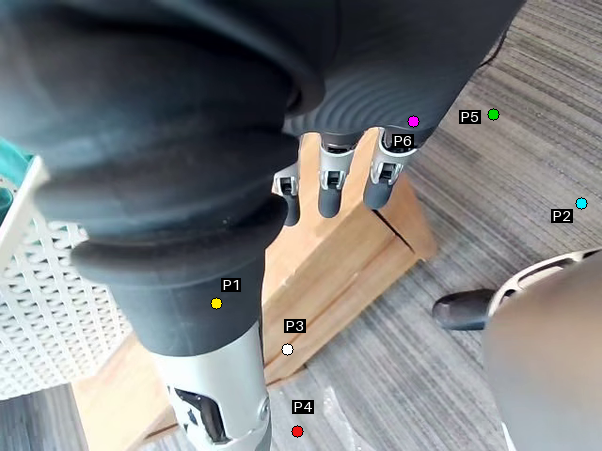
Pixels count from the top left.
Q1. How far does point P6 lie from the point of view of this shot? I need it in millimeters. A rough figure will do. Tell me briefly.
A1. 89 millimetres, roughly.

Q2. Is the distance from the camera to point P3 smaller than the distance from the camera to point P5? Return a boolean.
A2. True

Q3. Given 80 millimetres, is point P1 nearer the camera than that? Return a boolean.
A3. True

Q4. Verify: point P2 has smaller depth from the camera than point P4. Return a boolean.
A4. True

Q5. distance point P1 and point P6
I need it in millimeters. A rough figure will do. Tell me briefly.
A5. Best guess: 79 millimetres.

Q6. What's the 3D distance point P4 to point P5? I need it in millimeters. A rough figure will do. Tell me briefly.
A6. Looks like 848 millimetres.

